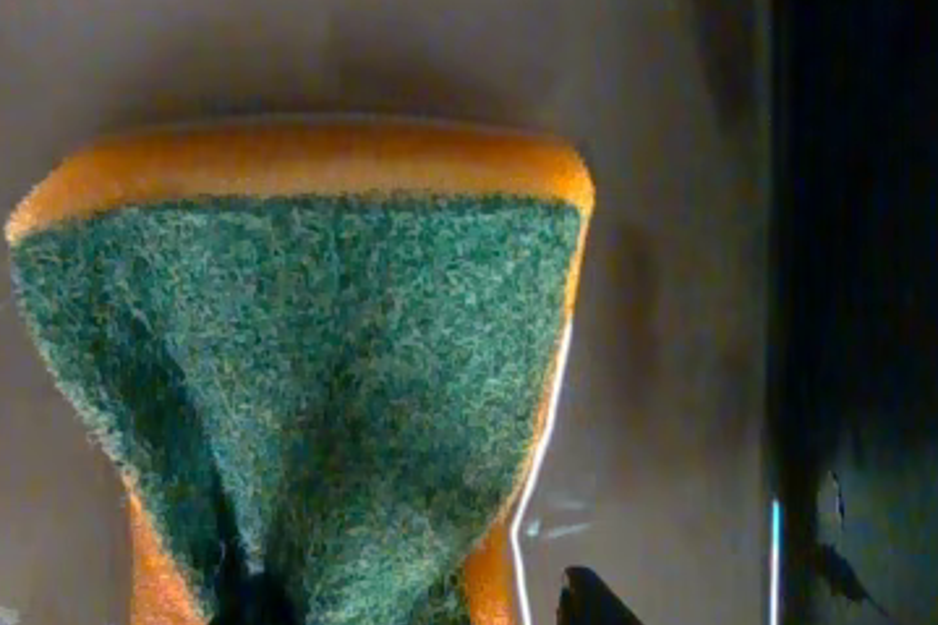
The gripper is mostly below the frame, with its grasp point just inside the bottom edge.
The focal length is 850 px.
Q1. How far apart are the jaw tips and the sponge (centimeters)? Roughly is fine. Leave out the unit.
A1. 4

